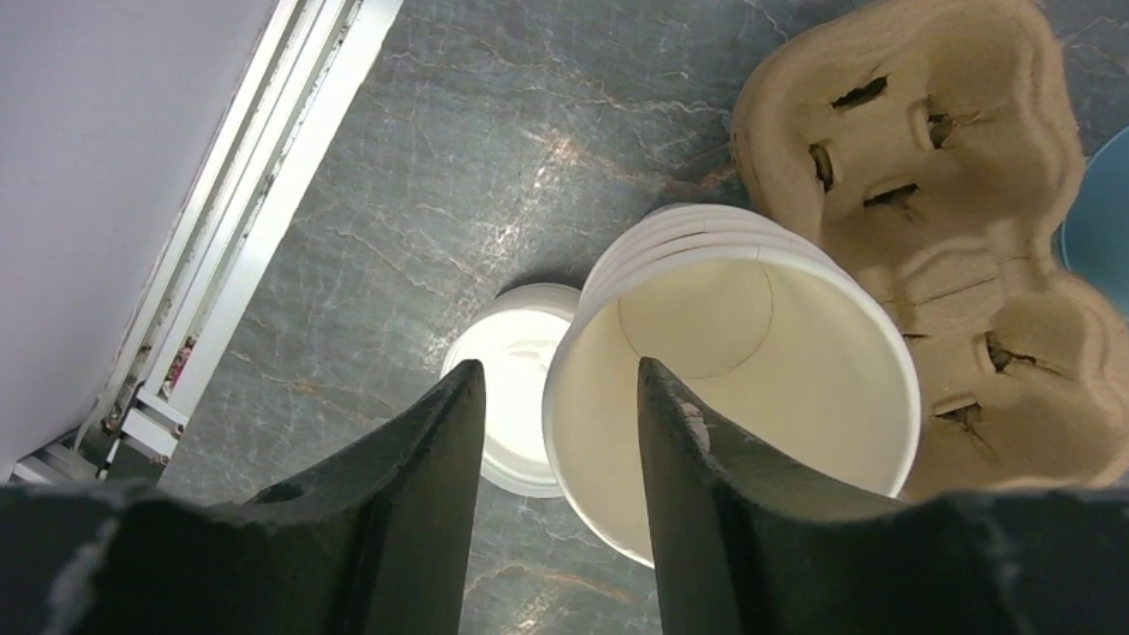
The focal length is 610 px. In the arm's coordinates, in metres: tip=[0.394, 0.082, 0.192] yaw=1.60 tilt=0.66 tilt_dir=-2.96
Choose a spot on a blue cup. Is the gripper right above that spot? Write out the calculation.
Blue cup: at (1108, 231)
Spot straight below the gripper: (559, 372)
Gap right in the image ≈ 0.239 m
Gap up in the image ≈ 0.016 m
Image right, in the arm's axes = (cos(yaw), sin(yaw)) = (cos(1.60), sin(1.60)) = (-0.029, 1.000)
Image up, in the arm's axes = (-sin(yaw), cos(yaw)) = (-1.000, -0.029)
Move = gap right * image right + gap up * image up = 0.239 * (-0.029, 1.000) + 0.016 * (-1.000, -0.029) = (-0.023, 0.239) m
Target = tip + move = (0.394, 0.082) + (-0.023, 0.239) = (0.371, 0.321) m
Length of the move = sqrt((-0.023)^2 + 0.239^2) = 0.240 m
Lined up (within 0.02 m)? 0.240 >= 0.02, so no
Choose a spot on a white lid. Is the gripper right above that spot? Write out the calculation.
White lid: at (513, 337)
Spot straight below the gripper: (559, 372)
Gap right in the image ≈ -0.037 m
Gap up in the image ≈ -0.030 m (as if seen from straight overhead; perspective puts the point's pixel above the landing spot)
Image right, in the arm's axes = (cos(yaw), sin(yaw)) = (cos(1.60), sin(1.60)) = (-0.029, 1.000)
Image up, in the arm's axes = (-sin(yaw), cos(yaw)) = (-1.000, -0.029)
Move = gap right * image right + gap up * image up = -0.037 * (-0.029, 1.000) + (-0.030) * (-1.000, -0.029) = (0.031, -0.036) m
Target = tip + move = (0.394, 0.082) + (0.031, -0.036) = (0.425, 0.046) m
Length of the move = sqrt(0.031^2 + (-0.036)^2) = 0.048 m
Lined up (within 0.02 m)? 0.048 >= 0.02, so no
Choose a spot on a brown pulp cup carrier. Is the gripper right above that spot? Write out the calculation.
Brown pulp cup carrier: at (907, 146)
Spot straight below the gripper: (559, 372)
Gap right in the image ≈ 0.130 m
Gap up in the image ≈ 0.055 m
Image right, in the arm's axes = (cos(yaw), sin(yaw)) = (cos(1.60), sin(1.60)) = (-0.029, 1.000)
Image up, in the arm's axes = (-sin(yaw), cos(yaw)) = (-1.000, -0.029)
Move = gap right * image right + gap up * image up = 0.130 * (-0.029, 1.000) + 0.055 * (-1.000, -0.029) = (-0.059, 0.128) m
Target = tip + move = (0.394, 0.082) + (-0.059, 0.128) = (0.335, 0.210) m
Length of the move = sqrt((-0.059)^2 + 0.128^2) = 0.141 m
Lined up (within 0.02 m)? 0.141 >= 0.02, so no
